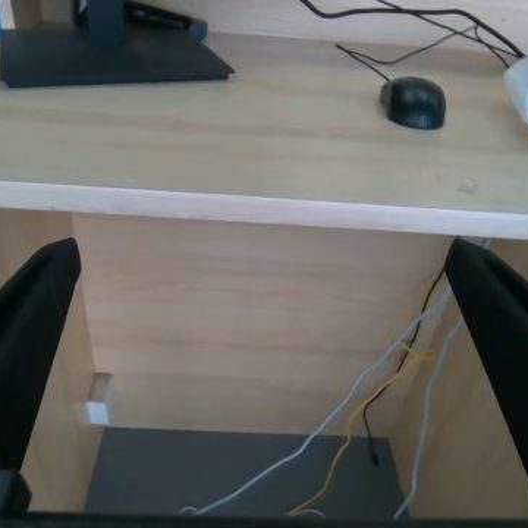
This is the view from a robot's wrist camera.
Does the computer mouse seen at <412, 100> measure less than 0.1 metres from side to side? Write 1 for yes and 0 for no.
1

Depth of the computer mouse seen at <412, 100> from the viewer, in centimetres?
It's about 43.4 centimetres away.

